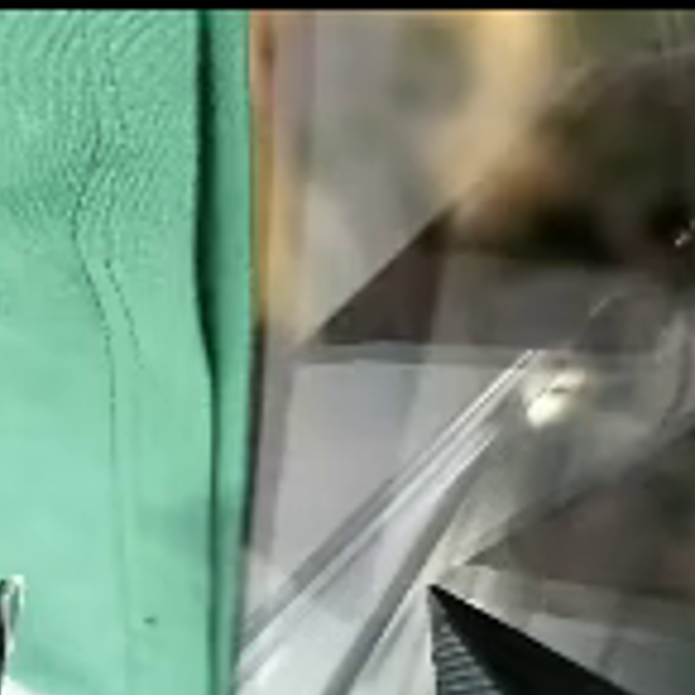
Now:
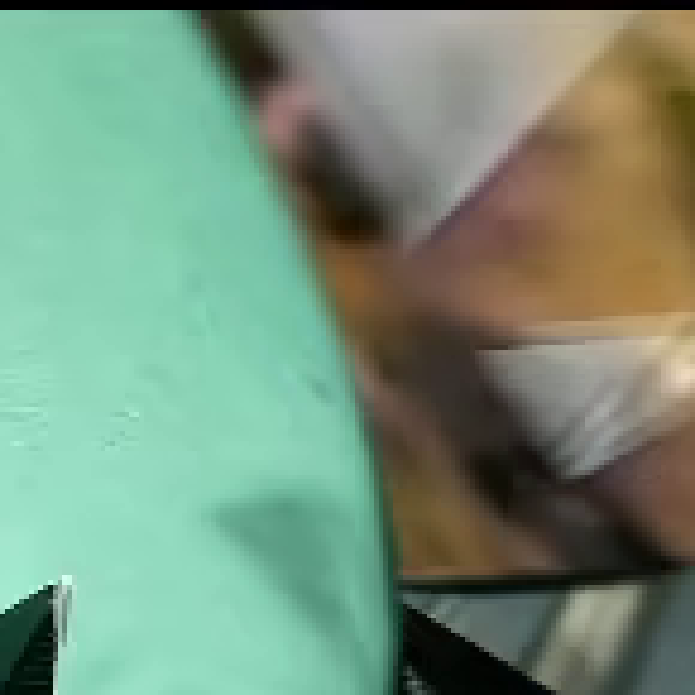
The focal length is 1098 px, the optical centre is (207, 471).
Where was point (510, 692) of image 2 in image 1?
on the gripper
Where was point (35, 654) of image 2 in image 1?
on the gripper
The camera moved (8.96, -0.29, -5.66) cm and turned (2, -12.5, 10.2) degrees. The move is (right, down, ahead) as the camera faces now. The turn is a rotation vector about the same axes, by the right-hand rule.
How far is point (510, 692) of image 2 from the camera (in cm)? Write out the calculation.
Match in image 1: it moves with the camera, so can't triangulate
Estimated depth ~ 15.0 cm
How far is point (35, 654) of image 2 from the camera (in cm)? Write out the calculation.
Match in image 1: it moves with the camera, so can't triangulate
Estimated depth ~ 17.4 cm
